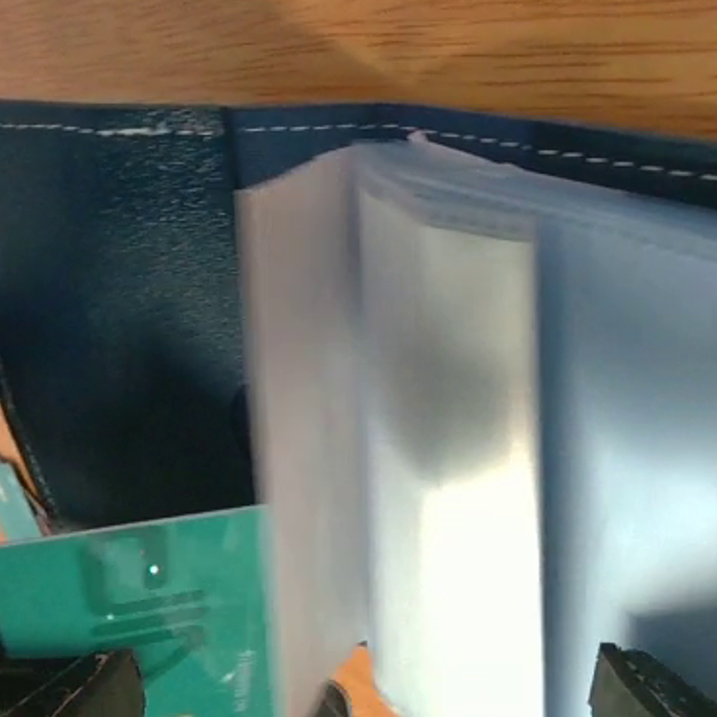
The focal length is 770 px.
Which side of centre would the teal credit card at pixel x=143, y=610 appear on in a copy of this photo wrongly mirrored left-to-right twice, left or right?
left
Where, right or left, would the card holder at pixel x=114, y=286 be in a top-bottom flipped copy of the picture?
left
